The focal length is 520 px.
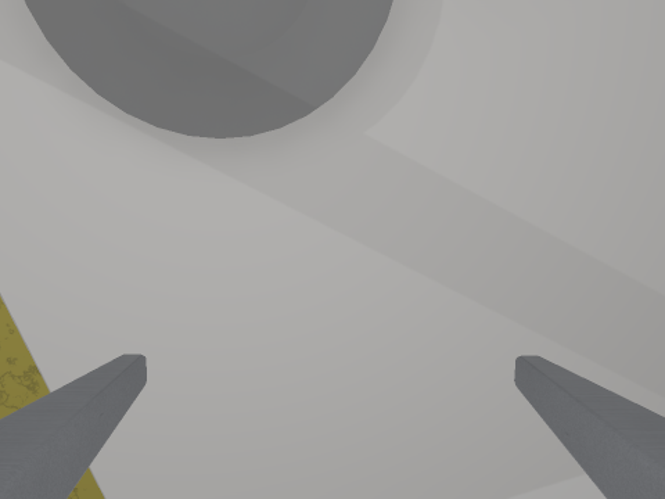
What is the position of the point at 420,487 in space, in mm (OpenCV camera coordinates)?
(68, 185, 407)

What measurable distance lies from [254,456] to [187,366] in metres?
0.09

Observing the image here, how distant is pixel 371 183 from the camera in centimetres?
32.4

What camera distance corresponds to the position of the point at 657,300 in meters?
0.39

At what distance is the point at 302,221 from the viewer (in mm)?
325

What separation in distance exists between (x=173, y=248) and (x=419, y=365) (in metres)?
0.19

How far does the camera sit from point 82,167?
293mm

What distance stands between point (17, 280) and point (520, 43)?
1.092 feet

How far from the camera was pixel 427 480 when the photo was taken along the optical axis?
1.332 ft

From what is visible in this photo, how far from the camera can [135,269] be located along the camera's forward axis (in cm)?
31.7

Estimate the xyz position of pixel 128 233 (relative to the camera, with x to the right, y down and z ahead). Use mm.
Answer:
(-123, -10, 309)

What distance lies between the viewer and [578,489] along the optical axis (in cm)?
43.4

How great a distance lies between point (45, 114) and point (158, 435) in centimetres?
22.0

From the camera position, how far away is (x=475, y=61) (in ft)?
1.02

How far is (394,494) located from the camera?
40.5cm

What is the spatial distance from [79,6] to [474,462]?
15.85 inches

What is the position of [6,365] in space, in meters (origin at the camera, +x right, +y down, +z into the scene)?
(-0.723, 0.256, 1.128)
